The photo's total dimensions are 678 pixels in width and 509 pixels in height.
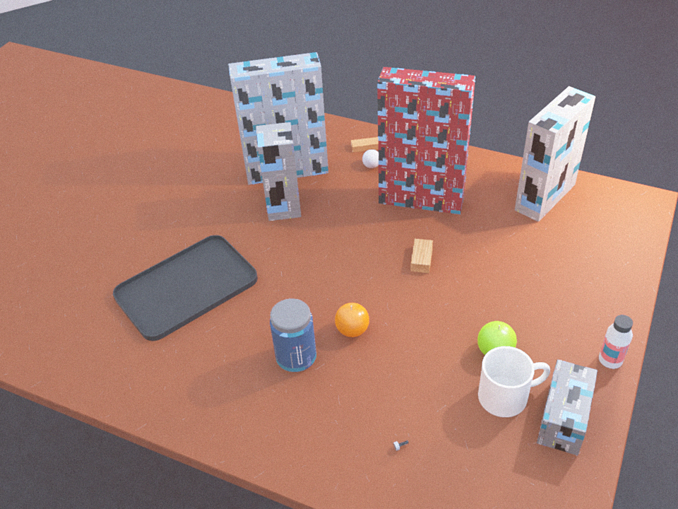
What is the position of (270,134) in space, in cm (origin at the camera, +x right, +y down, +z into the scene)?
(-13.9, -24.3, 154.9)

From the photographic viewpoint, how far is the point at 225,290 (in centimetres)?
152.5

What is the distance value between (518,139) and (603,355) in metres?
1.979

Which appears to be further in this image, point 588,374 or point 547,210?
point 547,210

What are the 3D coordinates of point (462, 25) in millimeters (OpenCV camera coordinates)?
(626, -1165, 3874)

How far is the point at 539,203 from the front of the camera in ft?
5.227

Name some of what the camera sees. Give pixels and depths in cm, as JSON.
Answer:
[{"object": "box", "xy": [424, 138], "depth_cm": 153.3}]

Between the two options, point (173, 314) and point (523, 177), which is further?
point (523, 177)

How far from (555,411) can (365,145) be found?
833mm

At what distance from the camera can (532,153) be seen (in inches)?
60.16

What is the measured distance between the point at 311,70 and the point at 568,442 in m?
0.875

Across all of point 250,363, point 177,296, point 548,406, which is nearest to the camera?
point 548,406

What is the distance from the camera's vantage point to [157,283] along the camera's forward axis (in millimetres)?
1547

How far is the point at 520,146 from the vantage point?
315.9 cm

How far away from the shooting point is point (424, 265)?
152.2 centimetres

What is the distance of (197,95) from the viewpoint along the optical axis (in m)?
2.022

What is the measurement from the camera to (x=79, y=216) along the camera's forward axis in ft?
5.591

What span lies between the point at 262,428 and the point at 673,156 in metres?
2.406
